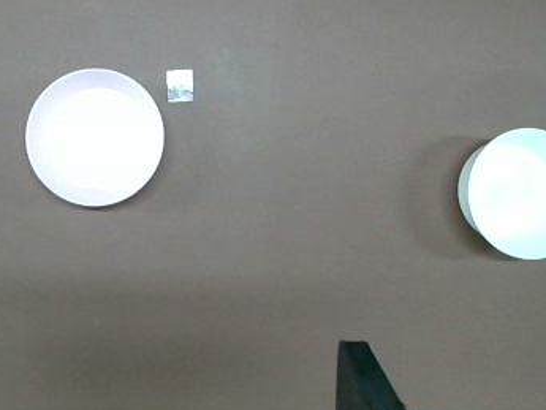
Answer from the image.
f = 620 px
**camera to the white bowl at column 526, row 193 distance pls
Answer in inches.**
The white bowl at column 526, row 193 sits about 23.1 in away.

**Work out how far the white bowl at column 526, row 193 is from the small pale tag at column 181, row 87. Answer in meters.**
Roughly 0.347 m.

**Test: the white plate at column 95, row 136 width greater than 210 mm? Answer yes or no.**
No

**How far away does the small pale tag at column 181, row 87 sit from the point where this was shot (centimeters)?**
58.0 cm or so.

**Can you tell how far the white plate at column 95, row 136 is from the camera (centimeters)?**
Roughly 57.2 cm from the viewpoint.

